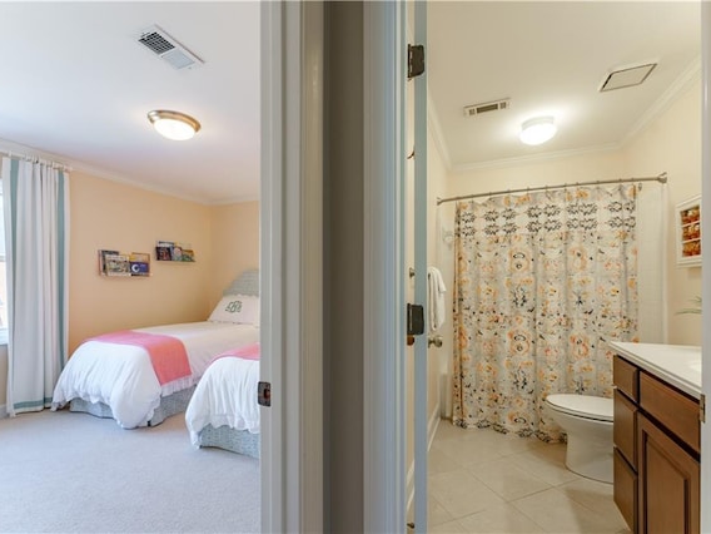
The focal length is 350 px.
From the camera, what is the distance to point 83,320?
3451 mm

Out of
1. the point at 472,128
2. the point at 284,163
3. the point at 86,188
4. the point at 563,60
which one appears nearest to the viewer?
the point at 284,163

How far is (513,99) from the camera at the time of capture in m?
2.27

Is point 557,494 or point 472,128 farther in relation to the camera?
point 472,128

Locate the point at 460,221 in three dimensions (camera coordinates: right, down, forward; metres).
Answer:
(0.87, -0.38, 2.98)

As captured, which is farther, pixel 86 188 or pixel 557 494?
pixel 86 188

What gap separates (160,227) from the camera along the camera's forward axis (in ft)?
14.1

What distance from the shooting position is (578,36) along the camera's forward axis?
1718 mm

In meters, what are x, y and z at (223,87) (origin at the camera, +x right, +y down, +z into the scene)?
(-0.82, -1.11, 2.13)

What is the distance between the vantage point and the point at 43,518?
168cm

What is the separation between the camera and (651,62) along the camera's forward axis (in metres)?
1.92

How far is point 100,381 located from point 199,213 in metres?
2.75

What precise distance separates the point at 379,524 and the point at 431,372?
6.65 ft

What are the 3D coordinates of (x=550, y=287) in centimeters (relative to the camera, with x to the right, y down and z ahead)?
(148, 16, 273)

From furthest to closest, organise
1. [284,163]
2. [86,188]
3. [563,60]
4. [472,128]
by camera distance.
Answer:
[86,188]
[472,128]
[563,60]
[284,163]

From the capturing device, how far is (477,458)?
2.36m

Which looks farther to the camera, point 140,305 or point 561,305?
point 140,305

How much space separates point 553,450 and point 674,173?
1987 mm

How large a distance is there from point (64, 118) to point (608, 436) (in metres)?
4.16

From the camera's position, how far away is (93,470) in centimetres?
210

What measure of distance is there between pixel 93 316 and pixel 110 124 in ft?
6.72

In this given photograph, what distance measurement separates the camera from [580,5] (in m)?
1.53

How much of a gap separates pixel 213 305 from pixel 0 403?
96.7 inches
